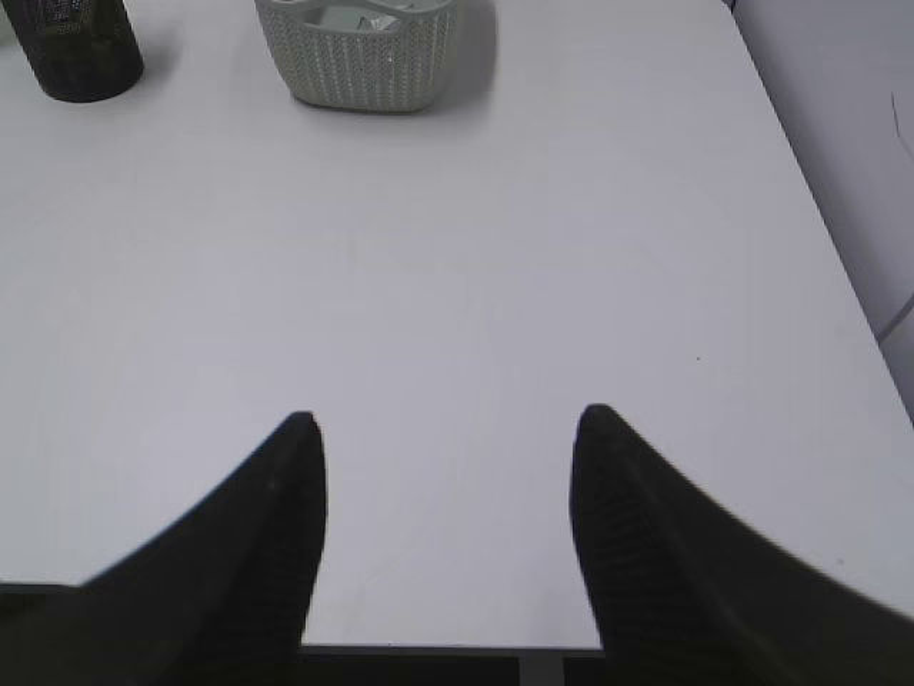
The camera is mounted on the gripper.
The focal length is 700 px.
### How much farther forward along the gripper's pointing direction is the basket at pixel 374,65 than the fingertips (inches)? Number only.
16.6

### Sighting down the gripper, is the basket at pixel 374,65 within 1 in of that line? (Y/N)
N

